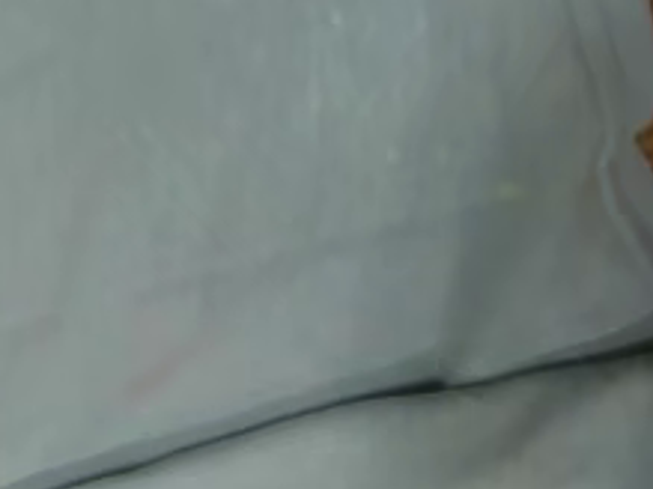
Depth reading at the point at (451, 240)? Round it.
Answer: 26 cm
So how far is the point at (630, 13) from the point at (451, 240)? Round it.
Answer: 7 cm
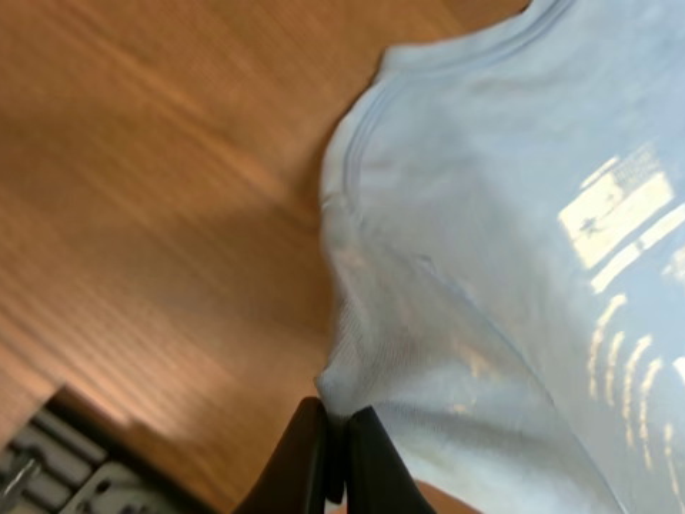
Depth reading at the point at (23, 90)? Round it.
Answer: 28 cm
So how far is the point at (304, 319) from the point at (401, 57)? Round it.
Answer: 19 cm
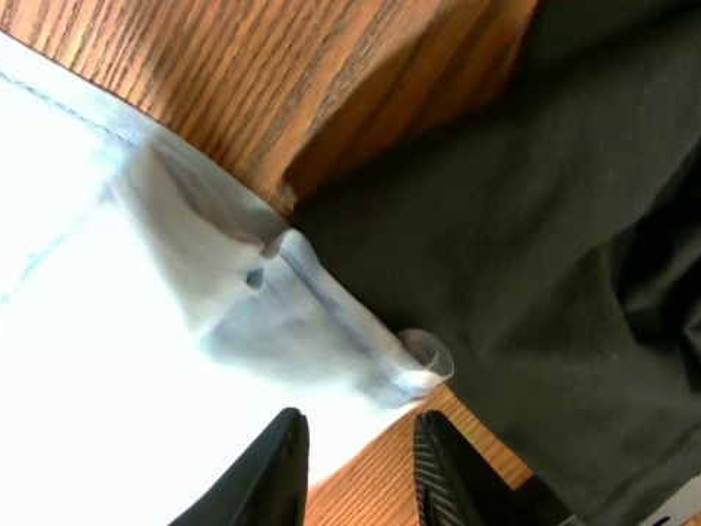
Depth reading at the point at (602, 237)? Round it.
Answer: 14 cm
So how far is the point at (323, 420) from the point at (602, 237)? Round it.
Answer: 11 cm
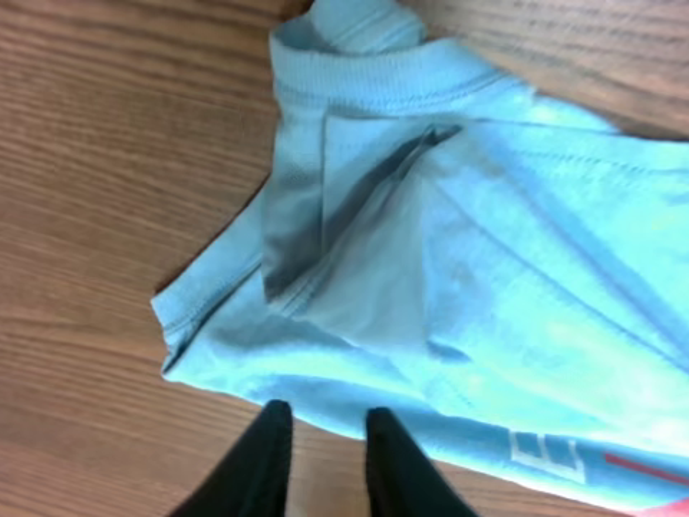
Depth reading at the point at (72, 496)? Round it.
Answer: 31 cm
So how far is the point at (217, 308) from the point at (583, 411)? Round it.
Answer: 16 cm
